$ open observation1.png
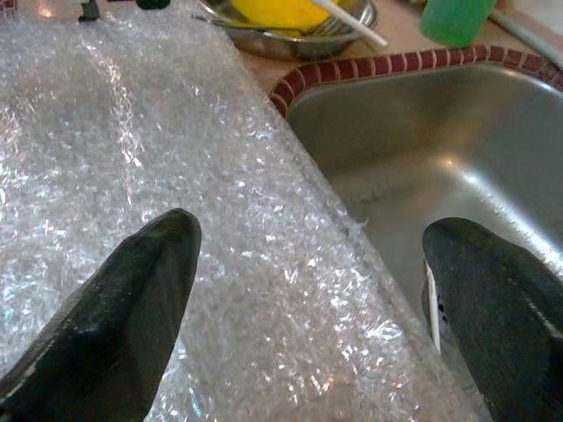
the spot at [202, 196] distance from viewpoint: 17 centimetres
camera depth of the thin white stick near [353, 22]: 29 centimetres
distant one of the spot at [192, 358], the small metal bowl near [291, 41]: The small metal bowl near [291, 41]
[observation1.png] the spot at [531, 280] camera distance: 6 centimetres
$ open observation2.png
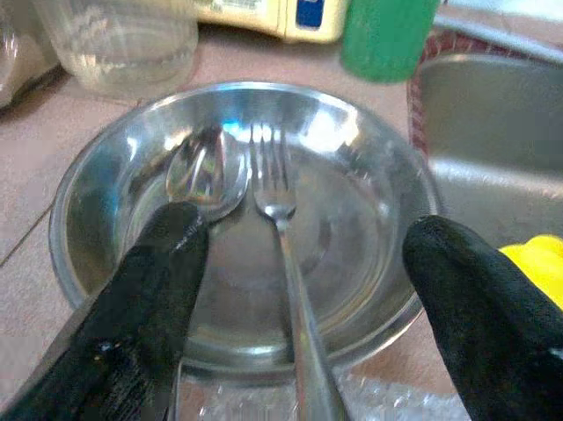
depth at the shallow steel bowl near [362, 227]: 17 centimetres
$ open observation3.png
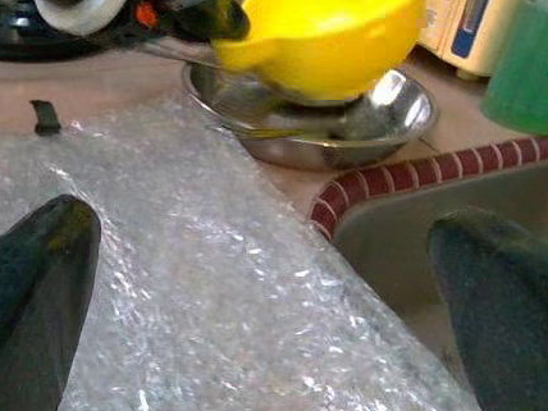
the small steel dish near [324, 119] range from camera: 35 centimetres
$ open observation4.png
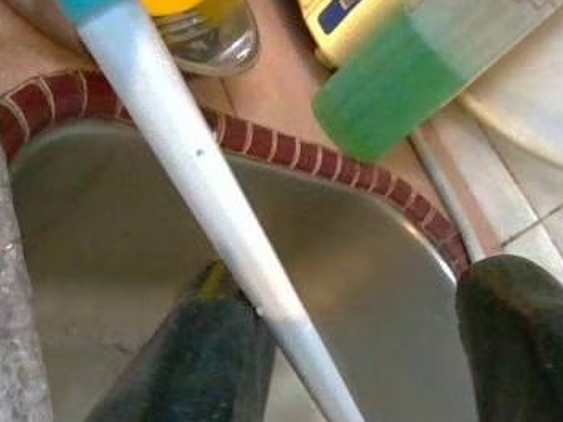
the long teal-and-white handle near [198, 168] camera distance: 7 centimetres
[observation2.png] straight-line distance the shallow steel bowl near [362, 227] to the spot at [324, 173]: 4 centimetres
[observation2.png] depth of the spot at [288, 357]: 12 centimetres
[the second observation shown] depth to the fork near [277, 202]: 18 centimetres
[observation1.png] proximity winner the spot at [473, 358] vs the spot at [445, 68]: The spot at [473, 358]
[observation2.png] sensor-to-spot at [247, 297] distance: 15 centimetres
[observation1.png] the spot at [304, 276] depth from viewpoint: 15 centimetres
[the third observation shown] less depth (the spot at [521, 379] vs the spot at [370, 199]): The spot at [521, 379]
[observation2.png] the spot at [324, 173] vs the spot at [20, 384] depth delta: 6 centimetres
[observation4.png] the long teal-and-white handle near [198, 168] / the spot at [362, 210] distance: 35 centimetres
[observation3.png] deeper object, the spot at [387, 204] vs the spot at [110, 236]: The spot at [387, 204]
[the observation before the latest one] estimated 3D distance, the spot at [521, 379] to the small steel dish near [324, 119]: 29 centimetres
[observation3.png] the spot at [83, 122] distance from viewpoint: 28 centimetres
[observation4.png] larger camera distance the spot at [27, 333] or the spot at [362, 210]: The spot at [362, 210]
